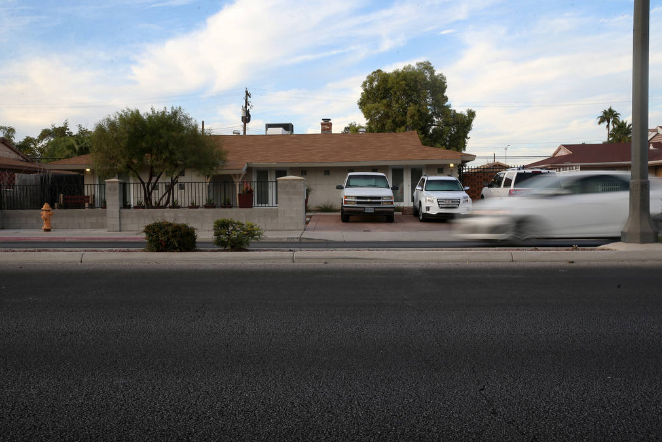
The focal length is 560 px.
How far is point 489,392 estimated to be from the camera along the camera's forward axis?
4078mm

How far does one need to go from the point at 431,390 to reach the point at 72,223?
2053cm

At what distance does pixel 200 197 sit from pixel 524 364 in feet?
74.4

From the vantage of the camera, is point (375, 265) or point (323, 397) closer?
point (323, 397)

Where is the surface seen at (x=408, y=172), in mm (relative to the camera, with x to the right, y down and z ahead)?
(4067, -2514, 29409)

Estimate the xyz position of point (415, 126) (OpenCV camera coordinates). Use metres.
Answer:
(6.80, -7.56, 45.34)

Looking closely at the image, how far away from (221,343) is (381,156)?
2424 centimetres

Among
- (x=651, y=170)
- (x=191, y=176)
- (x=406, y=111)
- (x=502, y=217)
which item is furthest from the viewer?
(x=406, y=111)

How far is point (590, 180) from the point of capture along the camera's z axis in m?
13.3

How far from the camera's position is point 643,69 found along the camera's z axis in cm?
1130

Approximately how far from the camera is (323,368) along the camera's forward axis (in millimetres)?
4612

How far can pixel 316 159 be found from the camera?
29.0 m

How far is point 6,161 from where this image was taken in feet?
115

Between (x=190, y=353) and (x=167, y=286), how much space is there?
3.43 meters

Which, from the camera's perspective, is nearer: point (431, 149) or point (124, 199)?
point (124, 199)

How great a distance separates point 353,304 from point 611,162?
3743cm

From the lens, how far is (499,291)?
778 centimetres

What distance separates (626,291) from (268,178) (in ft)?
77.9

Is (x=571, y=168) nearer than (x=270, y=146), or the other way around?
(x=270, y=146)

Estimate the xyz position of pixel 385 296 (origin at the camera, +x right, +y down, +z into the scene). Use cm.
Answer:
(72, 101, 750)

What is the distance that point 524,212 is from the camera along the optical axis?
12.7m

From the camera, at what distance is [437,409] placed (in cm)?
379

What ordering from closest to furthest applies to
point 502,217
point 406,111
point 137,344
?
point 137,344
point 502,217
point 406,111
